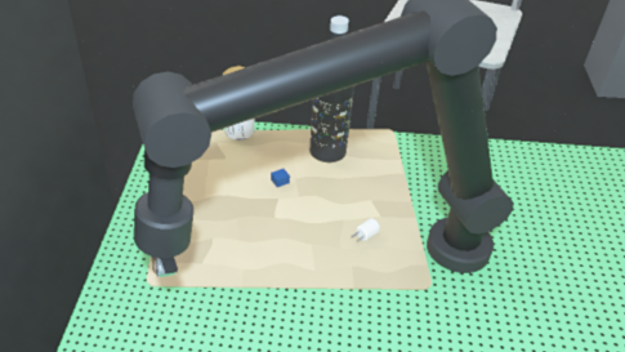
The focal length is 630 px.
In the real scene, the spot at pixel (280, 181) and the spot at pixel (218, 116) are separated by 19.9 in, point to point.
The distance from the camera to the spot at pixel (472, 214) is 40.1 in.
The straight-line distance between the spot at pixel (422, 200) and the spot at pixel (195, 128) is 24.9 in.
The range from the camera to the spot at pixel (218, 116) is 29.0 in.
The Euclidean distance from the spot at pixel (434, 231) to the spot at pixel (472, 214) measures 5.1 in.
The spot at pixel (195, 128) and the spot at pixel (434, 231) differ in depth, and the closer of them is the spot at pixel (195, 128).
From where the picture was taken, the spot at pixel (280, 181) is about 48.6 in away.
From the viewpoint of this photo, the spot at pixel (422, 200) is 49.0 in away.
